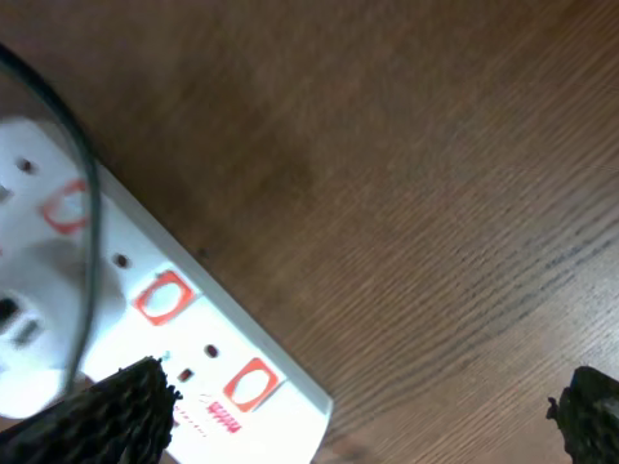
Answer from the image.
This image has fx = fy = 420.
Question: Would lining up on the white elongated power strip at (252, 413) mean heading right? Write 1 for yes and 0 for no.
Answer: 0

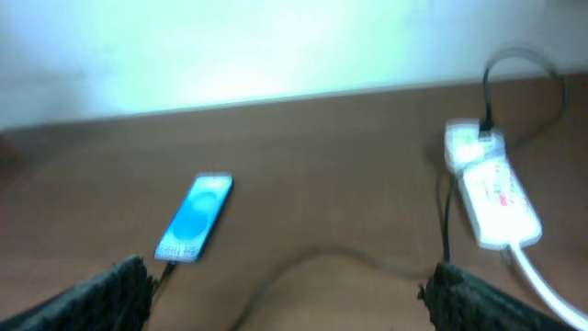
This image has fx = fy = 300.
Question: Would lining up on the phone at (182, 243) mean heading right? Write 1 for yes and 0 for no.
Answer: 0

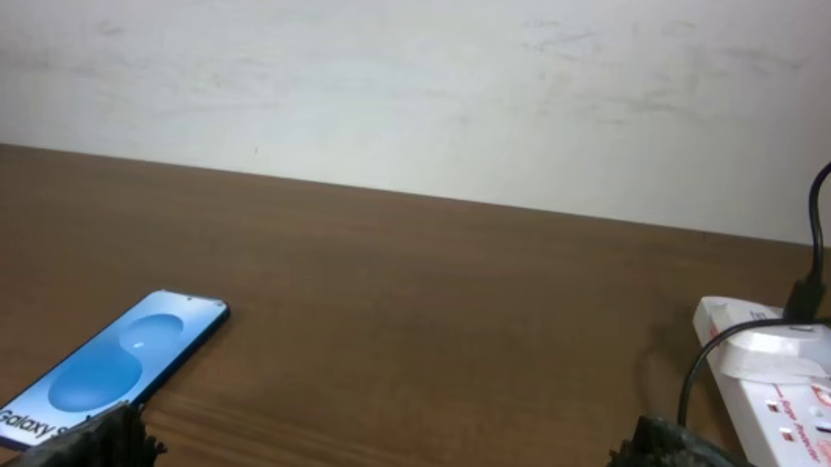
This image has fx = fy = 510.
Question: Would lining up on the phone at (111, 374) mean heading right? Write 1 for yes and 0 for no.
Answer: 0

